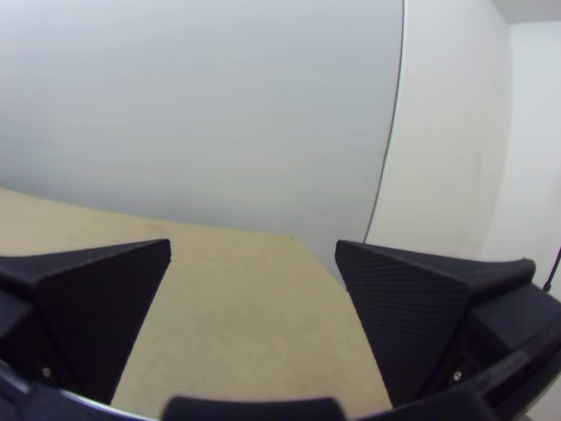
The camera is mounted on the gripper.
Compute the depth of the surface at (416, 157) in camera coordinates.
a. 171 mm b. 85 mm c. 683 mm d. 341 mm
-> c
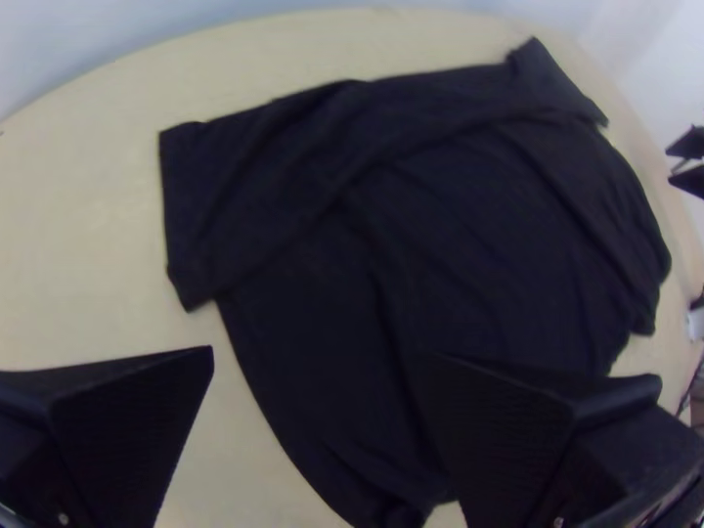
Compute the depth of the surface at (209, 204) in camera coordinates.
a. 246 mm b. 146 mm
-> a
